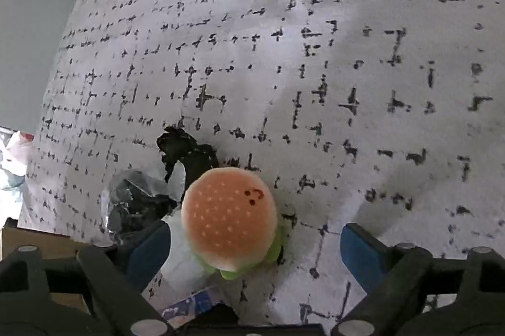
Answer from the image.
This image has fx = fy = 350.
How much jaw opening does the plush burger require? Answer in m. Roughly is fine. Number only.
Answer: 0.05
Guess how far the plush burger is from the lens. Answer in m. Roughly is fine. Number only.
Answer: 0.16
